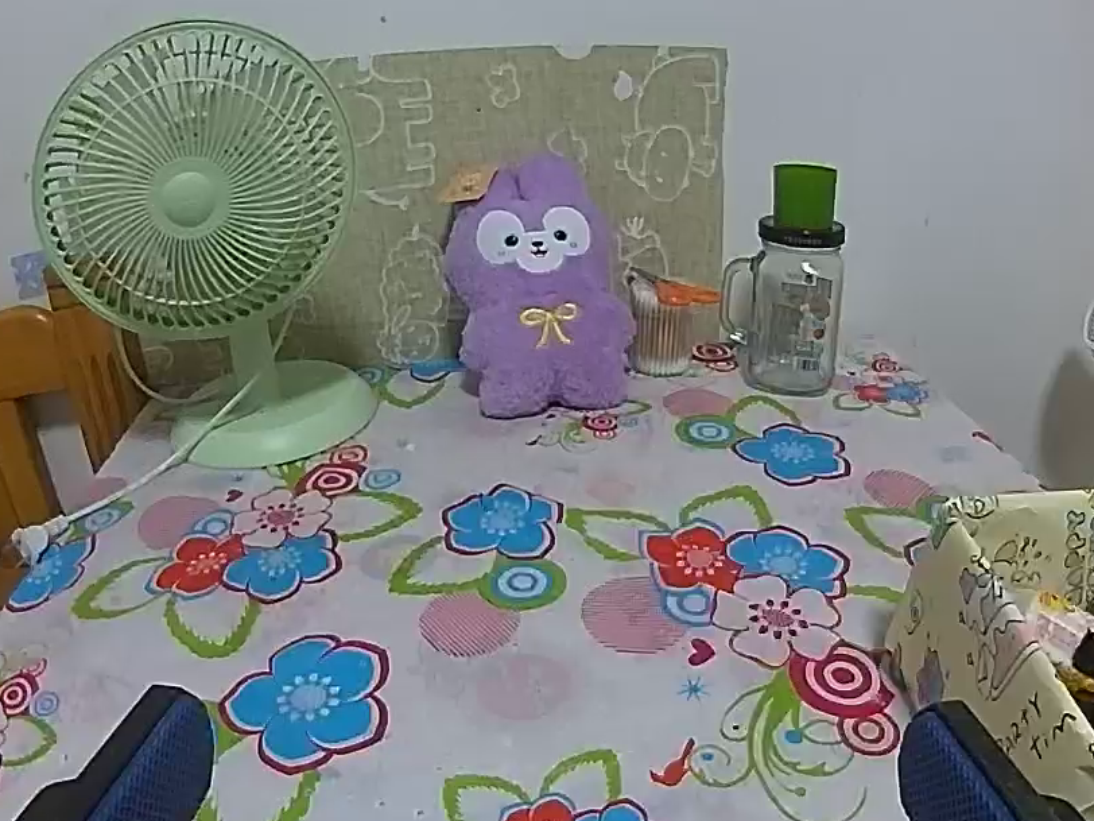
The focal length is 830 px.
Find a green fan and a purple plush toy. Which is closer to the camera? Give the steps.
Green fan: pixel (193, 162), depth ≈ 45.5 cm
Purple plush toy: pixel (544, 339), depth ≈ 63.8 cm
Comparison: 45.5 < 63.8
Closer to the camera: green fan
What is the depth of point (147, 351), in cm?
73.8
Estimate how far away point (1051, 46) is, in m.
0.698
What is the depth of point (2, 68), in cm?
58.3
